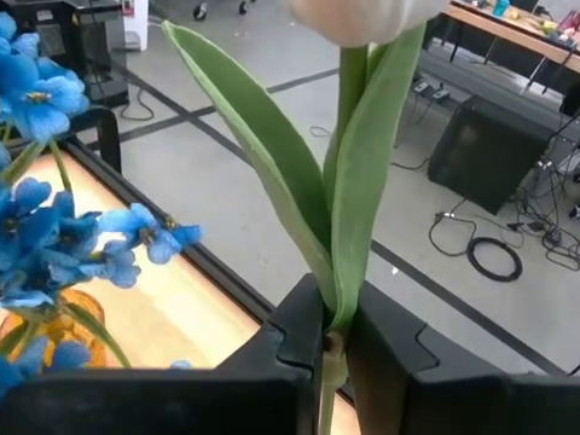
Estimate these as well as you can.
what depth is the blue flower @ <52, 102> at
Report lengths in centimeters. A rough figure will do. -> Approximately 17 centimeters.
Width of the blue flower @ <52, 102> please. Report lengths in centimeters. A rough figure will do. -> Approximately 3 centimeters.
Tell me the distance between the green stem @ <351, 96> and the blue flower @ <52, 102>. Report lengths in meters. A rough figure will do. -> Approximately 0.15 meters.
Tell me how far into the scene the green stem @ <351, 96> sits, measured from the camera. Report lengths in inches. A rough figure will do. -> Approximately 3 inches.
